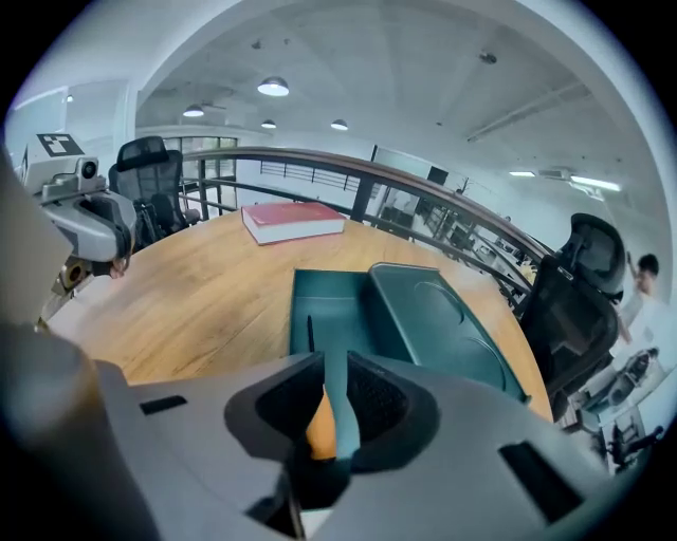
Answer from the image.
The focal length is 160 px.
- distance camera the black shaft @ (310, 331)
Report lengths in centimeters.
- roughly 21 cm
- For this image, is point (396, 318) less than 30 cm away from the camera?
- yes
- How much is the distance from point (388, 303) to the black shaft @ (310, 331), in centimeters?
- roughly 11 cm
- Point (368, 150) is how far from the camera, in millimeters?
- roughly 4205 mm
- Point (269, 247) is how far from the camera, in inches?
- roughly 13 in
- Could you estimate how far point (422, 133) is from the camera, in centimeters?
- roughly 318 cm
